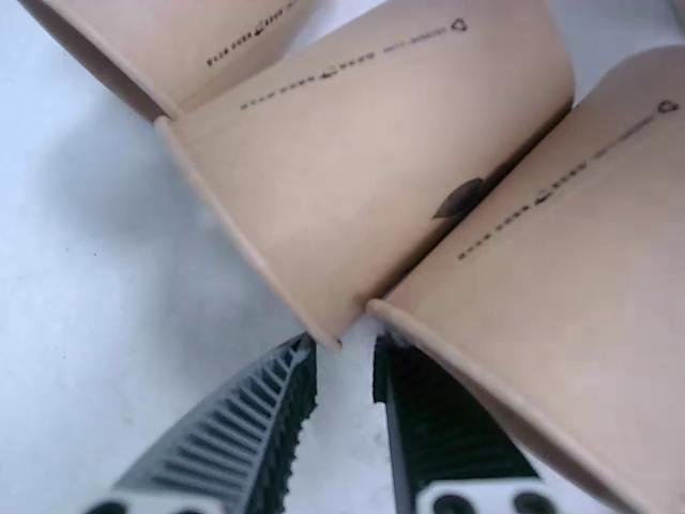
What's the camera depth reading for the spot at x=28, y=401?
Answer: 17.7 centimetres
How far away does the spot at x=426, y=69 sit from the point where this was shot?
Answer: 10.8 centimetres
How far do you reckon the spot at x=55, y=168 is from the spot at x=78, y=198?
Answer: 1.8 centimetres
